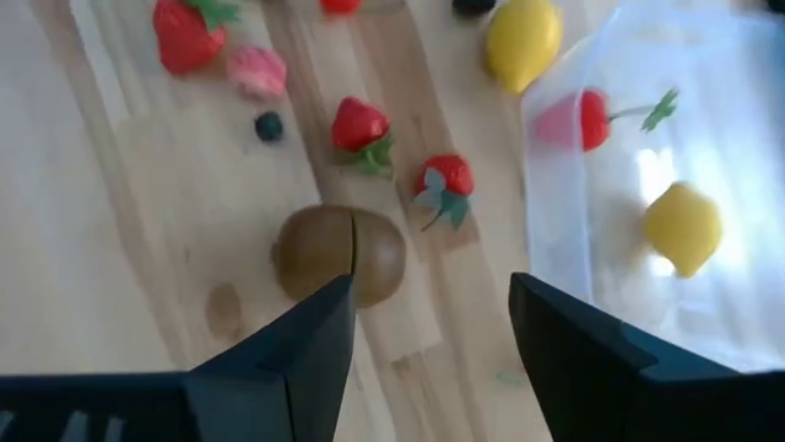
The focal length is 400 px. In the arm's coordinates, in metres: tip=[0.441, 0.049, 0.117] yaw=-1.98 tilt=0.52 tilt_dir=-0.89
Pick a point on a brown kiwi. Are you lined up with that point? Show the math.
Brown kiwi: at (337, 257)
Spot straight below the gripper: (376, 275)
Offset right in the image: about -0.019 m
Offset up in the image: about 0.009 m
Image right, in the arm's axes = (cos(yaw), sin(yaw)) = (cos(-1.98), sin(-1.98)) = (-0.398, -0.917)
Image up, in the arm's axes = (-sin(yaw), cos(yaw)) = (0.917, -0.398)
Move = offset right * image right + offset up * image up = -0.019 * (-0.398, -0.917) + 0.009 * (0.917, -0.398) = (0.016, 0.014) m
New position = tip + move = (0.441, 0.049) + (0.016, 0.014) = (0.457, 0.063) m
Length of the move = sqrt(0.016^2 + 0.014^2) = 0.021 m
Lined up (within 0.02 m)? 0.021 >= 0.02, so no
